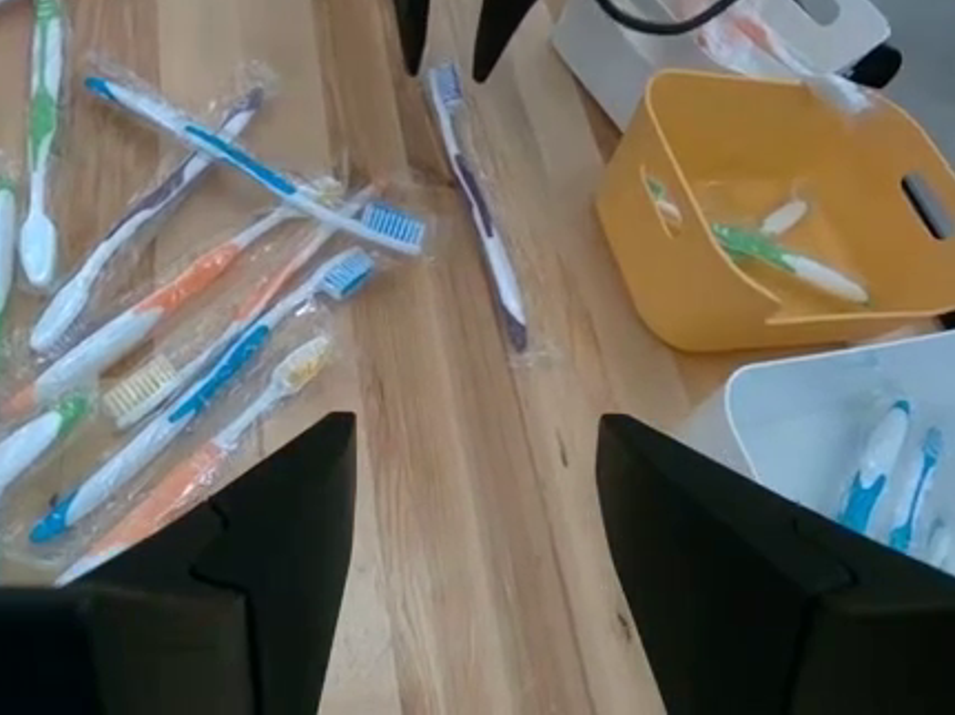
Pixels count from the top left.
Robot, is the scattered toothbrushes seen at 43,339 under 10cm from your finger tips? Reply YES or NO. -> NO
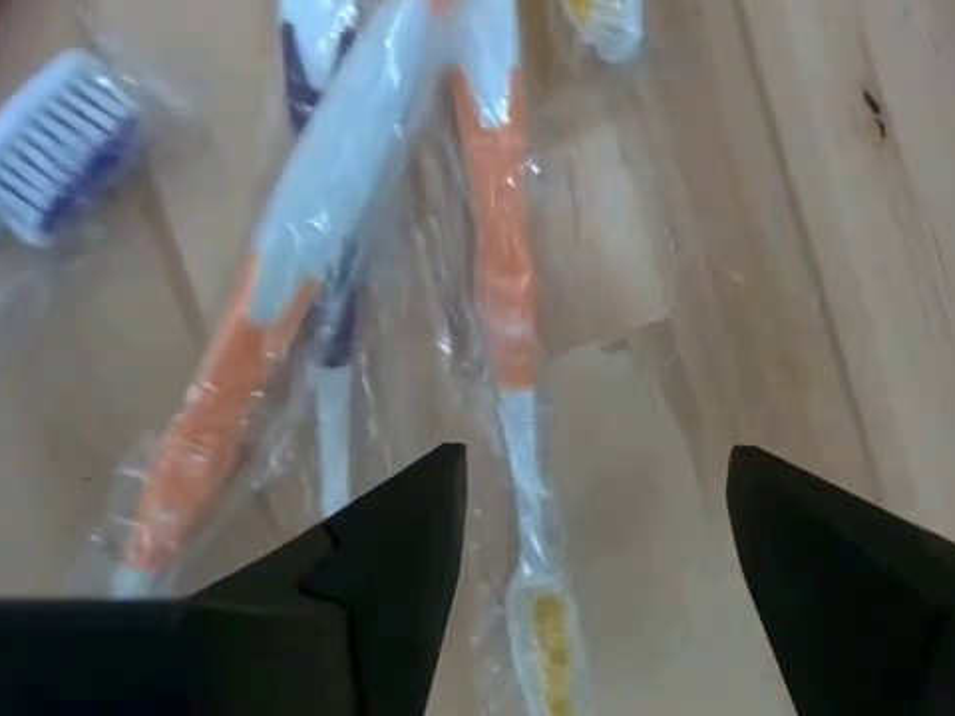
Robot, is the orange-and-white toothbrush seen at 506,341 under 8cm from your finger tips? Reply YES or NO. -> YES
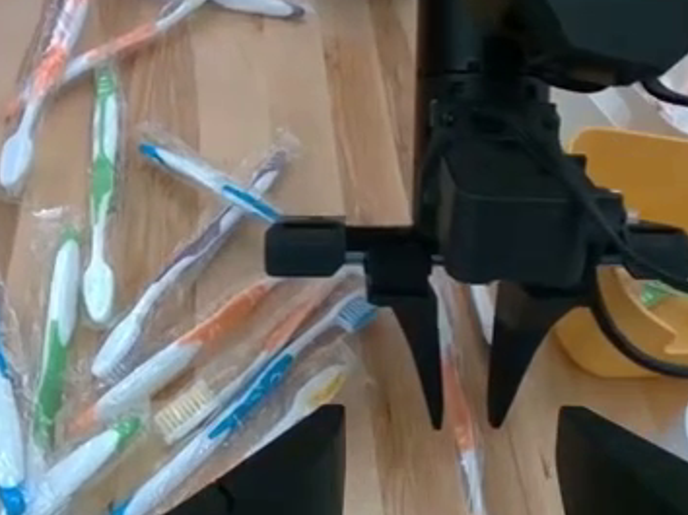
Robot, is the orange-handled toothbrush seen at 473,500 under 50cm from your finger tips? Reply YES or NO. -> YES
